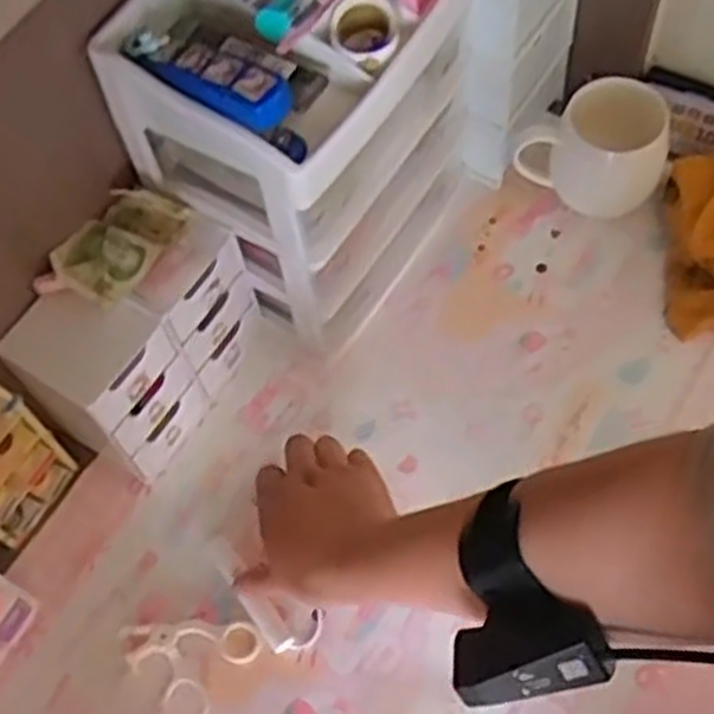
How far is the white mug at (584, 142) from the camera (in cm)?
76.8
